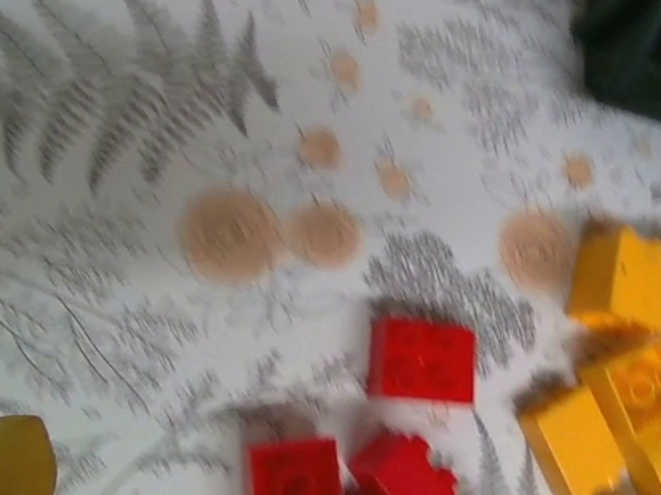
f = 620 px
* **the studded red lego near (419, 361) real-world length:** 4.4 cm
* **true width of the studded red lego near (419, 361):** 2.9 cm
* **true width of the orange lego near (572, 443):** 3.4 cm
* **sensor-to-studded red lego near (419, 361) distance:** 24.8 cm
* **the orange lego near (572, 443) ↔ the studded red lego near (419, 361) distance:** 7.9 cm
